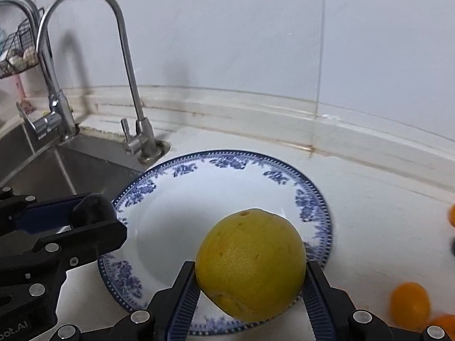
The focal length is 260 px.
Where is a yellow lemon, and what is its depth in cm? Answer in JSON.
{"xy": [250, 263], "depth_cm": 9.5}
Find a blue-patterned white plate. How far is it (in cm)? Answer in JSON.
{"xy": [170, 208], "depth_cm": 25.6}
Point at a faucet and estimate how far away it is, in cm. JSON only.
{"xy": [144, 143], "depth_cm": 34.1}
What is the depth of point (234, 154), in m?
0.308
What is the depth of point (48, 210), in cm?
12.3
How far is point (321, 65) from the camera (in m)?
0.274
